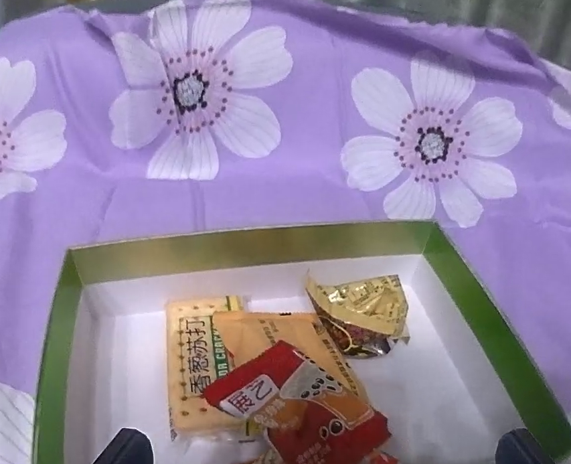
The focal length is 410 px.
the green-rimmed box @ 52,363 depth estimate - 18.7 centimetres
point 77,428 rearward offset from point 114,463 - 11.6 centimetres
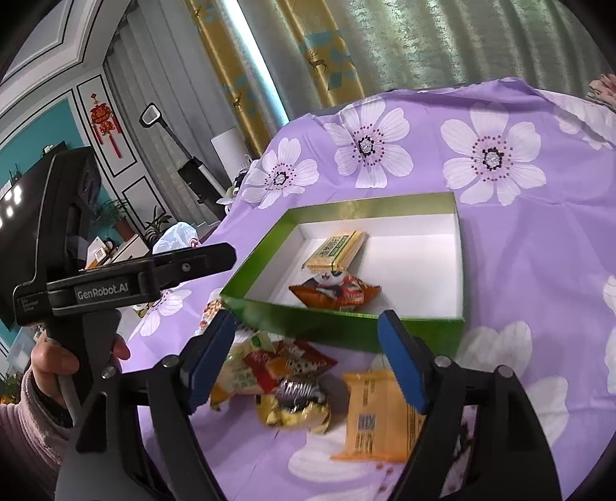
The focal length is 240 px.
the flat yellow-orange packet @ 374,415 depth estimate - 14.4 centimetres
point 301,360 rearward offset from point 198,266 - 9.1 centimetres
